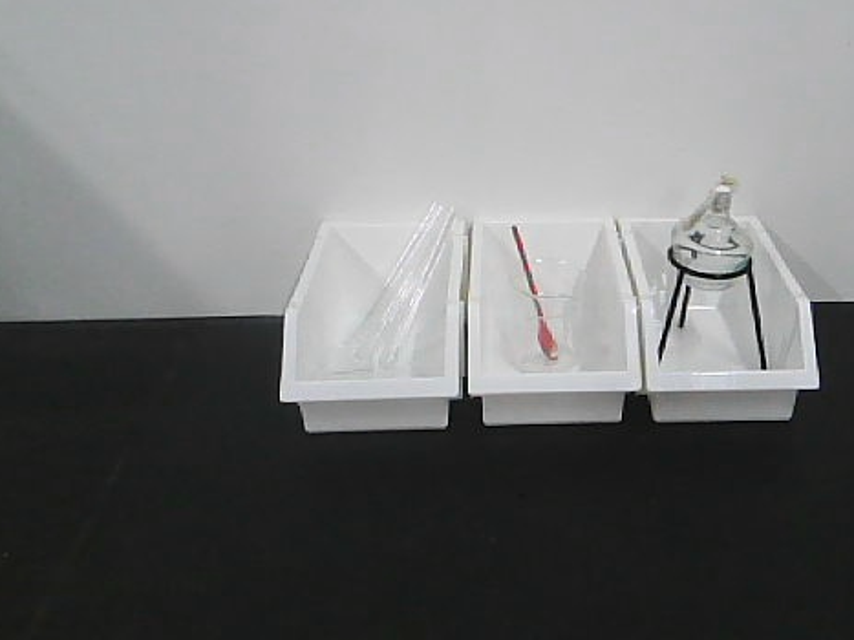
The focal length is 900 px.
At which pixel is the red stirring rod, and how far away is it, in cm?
(545, 333), 92.8 cm
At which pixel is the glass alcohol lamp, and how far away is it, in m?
(712, 229), 0.851 m
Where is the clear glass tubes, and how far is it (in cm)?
(410, 288), 97.0 cm
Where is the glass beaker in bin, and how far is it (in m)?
(544, 322), 0.927 m
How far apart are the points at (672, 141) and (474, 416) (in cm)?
35.0
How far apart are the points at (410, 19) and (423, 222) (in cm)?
21.5
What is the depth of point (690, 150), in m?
0.956
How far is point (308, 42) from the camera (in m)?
0.893
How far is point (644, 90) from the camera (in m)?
0.928
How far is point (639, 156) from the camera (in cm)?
95.4
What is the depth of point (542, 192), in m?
0.974
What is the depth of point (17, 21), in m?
0.870
